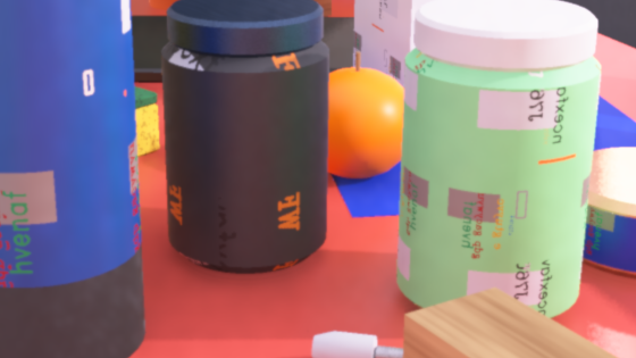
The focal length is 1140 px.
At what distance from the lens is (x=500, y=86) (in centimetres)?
41.7

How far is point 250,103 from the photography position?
470 mm

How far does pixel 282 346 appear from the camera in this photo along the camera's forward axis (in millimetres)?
444

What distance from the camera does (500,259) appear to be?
1.447 feet

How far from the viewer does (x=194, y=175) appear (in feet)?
1.600

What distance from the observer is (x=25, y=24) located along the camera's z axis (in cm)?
36.7

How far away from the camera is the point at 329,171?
0.605 metres

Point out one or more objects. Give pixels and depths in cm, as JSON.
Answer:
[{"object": "jar", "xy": [245, 130], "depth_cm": 47.4}, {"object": "plug", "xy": [353, 351], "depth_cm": 42.1}]
